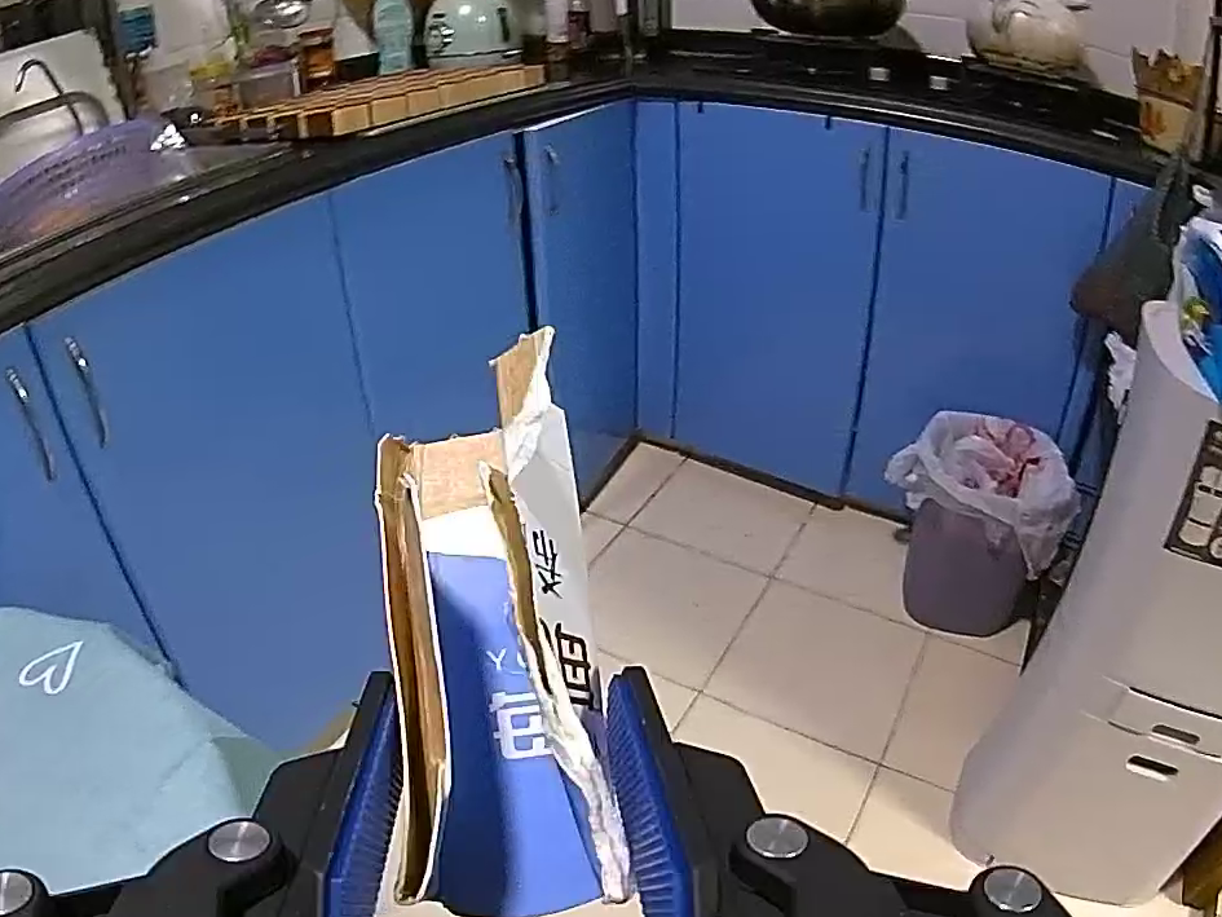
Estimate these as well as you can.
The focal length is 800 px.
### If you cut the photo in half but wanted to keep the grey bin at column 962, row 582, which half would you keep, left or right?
right

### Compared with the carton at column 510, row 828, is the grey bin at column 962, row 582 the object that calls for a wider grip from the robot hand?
yes

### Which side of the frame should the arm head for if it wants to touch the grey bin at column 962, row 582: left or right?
right

